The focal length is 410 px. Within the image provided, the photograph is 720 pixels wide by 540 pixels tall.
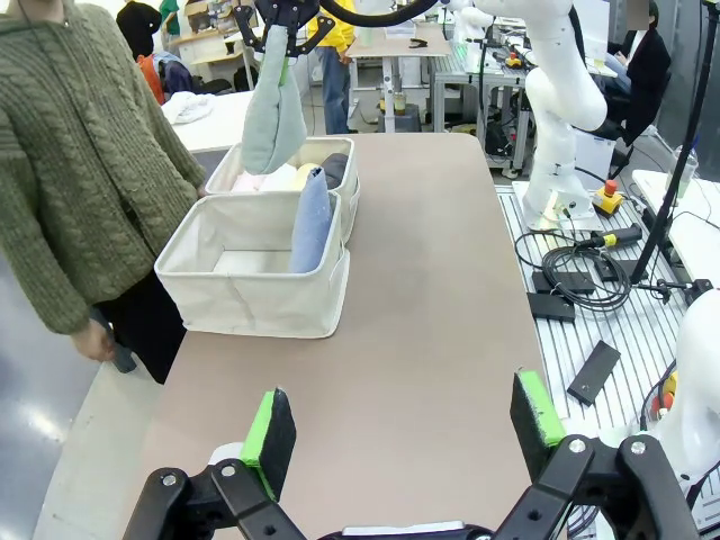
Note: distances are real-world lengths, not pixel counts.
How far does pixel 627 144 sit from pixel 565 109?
2.02 m

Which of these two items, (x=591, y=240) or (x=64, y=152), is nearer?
(x=64, y=152)

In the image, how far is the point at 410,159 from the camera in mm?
1051

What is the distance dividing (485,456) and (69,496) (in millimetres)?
1670

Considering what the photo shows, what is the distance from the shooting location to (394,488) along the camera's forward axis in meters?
0.47

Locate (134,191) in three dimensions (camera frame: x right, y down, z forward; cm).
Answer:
(-42.9, -15.8, 69.4)

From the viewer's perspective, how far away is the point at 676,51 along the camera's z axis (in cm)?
255.4

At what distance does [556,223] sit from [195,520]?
3.681ft

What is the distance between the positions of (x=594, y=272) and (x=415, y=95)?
3306 millimetres

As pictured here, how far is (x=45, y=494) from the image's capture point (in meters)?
1.19

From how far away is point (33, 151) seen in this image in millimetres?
497

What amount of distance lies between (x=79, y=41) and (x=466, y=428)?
90.0 centimetres

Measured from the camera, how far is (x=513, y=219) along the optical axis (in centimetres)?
107.4

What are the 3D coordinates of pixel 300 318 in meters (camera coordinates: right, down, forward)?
(-0.087, 0.069, 0.618)

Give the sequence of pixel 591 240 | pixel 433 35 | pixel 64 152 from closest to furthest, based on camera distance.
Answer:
pixel 64 152 < pixel 591 240 < pixel 433 35

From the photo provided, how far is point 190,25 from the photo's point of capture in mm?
3369

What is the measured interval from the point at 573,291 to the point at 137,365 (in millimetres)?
1785

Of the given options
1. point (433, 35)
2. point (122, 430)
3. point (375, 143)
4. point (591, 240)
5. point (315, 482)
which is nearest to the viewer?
point (315, 482)

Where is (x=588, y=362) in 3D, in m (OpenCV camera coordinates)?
(0.462, 0.178, 0.712)

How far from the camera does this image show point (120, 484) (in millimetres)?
1251

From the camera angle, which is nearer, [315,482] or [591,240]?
[315,482]

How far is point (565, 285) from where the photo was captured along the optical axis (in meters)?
0.86
